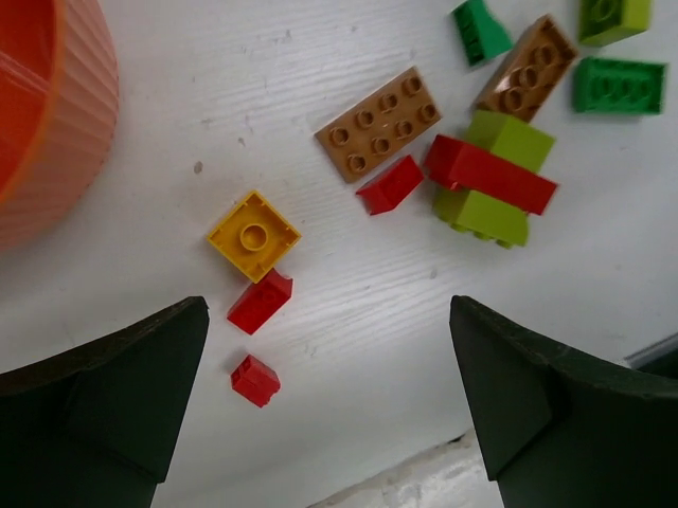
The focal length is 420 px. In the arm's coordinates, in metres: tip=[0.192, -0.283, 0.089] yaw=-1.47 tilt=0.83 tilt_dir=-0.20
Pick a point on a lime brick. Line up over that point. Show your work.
Lime brick: at (608, 21)
Where the gripper would land: (289, 277)
Offset right in the image ≈ 0.184 m
Offset up in the image ≈ 0.142 m
Image right, in the arm's axes = (cos(yaw), sin(yaw)) = (cos(-1.47), sin(-1.47)) = (0.101, -0.995)
Image up, in the arm's axes = (-sin(yaw), cos(yaw)) = (0.995, 0.101)
Move = offset right × image right + offset up × image up = 0.184 × (0.101, -0.995) + 0.142 × (0.995, 0.101) = (0.160, -0.169) m
Goal = tip + move = (0.192, -0.283) + (0.160, -0.169) = (0.352, -0.452) m
Distance to move = √(0.160² + (-0.169)²) = 0.233 m
Already lined up (within 0.02 m)? 0.233 ≥ 0.02, so no
